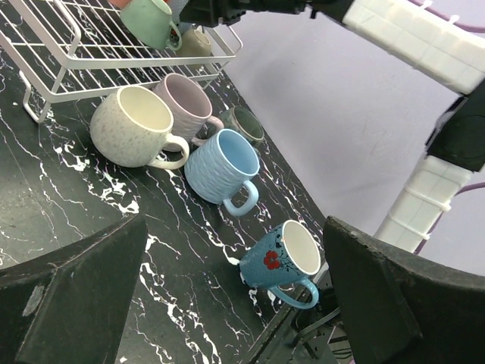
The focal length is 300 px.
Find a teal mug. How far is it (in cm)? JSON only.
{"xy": [147, 18], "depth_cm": 51.3}
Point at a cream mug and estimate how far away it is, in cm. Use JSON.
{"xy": [132, 123], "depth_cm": 34.7}
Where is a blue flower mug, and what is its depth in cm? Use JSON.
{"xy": [285, 257], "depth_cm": 38.8}
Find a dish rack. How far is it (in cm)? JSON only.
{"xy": [73, 49], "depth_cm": 30.5}
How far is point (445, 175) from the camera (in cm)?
37.3
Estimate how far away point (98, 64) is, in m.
0.331
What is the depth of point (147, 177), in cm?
43.2
